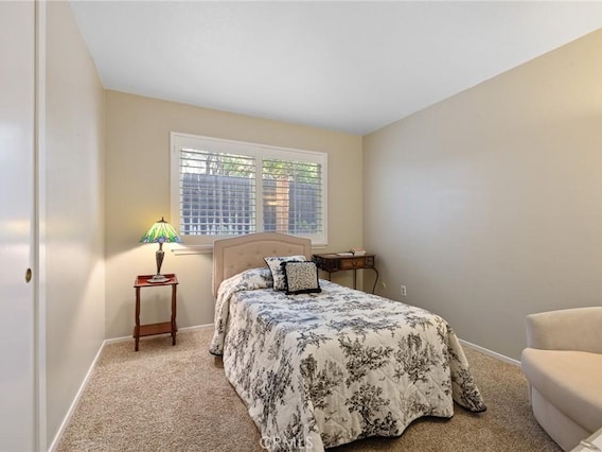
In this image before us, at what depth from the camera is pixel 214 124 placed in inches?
141

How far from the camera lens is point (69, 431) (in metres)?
1.77

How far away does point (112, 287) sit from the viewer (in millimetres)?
3137

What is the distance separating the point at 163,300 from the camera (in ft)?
11.0

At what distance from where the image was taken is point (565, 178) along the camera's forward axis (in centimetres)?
215

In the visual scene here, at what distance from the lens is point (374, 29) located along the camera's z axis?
2.07 m

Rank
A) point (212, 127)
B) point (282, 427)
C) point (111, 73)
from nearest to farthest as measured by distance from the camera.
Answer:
point (282, 427) < point (111, 73) < point (212, 127)

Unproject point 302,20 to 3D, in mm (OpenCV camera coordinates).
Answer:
(15, -1421, 2009)

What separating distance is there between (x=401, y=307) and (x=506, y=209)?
1.41m

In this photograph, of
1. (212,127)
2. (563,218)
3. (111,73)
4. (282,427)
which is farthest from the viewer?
(212,127)

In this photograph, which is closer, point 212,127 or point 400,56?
point 400,56

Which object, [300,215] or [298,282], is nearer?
[298,282]

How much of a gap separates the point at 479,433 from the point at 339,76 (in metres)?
2.92

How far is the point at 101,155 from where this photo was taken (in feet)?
9.54

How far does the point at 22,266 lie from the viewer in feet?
4.27

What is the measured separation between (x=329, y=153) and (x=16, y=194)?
11.6 feet

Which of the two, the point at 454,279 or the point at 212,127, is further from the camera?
the point at 212,127

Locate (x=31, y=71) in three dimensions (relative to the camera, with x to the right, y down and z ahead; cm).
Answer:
(-120, -69, 136)

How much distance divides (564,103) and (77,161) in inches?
144

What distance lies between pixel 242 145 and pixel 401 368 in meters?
3.04

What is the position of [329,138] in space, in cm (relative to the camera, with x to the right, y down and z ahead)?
(43, -130, 428)

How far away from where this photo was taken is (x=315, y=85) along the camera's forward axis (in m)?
2.90

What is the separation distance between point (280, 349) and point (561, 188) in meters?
2.44
